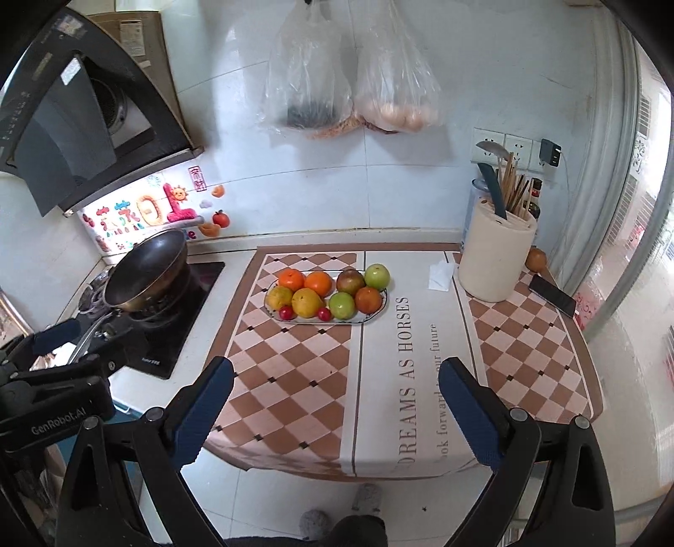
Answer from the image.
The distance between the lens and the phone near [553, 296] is 50.7cm.
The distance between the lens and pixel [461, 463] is 35.0cm.
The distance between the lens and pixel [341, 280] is 56.2cm.
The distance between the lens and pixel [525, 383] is 38.3cm.
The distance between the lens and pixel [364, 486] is 84.2cm.
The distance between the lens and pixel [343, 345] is 51.3cm.
